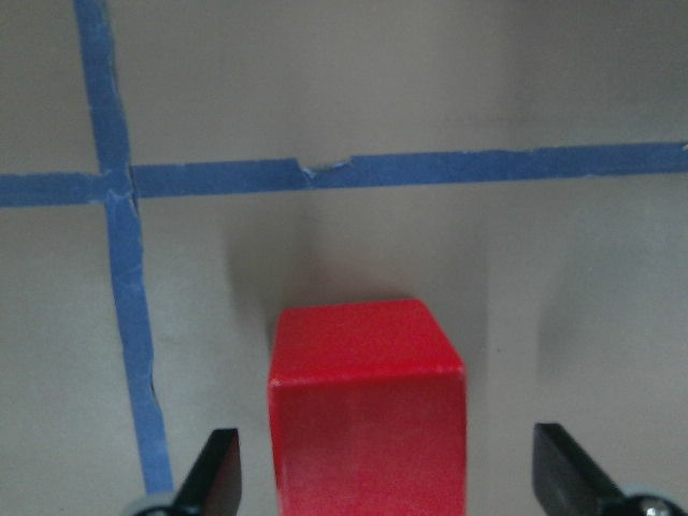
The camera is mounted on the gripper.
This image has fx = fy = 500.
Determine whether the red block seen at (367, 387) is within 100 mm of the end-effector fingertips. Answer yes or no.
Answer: Yes
